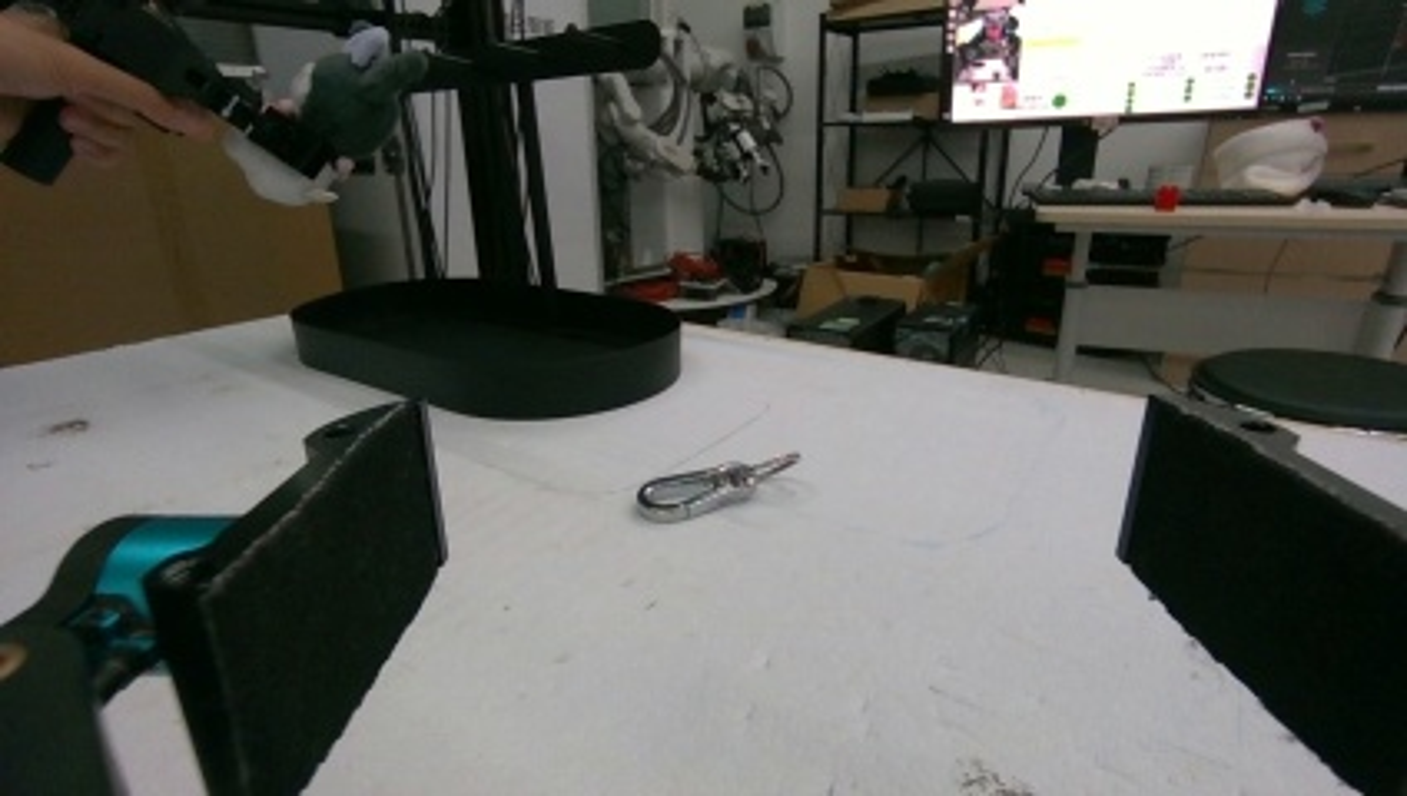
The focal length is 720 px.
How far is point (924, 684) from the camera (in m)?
0.188
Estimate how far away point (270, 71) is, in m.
2.080
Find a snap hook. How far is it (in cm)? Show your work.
Position in the image: (715, 485)
Opposite edges: (640, 505), (773, 477)
Apparent size = sqrt((773 - 640)^2 + (505 - 477)^2) = 136 px
True size: about 5.5 cm
Distance from the camera = focal length * true size / apparent size = 720 * 5.5 / 136 = 29.1 cm
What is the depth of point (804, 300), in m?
2.821
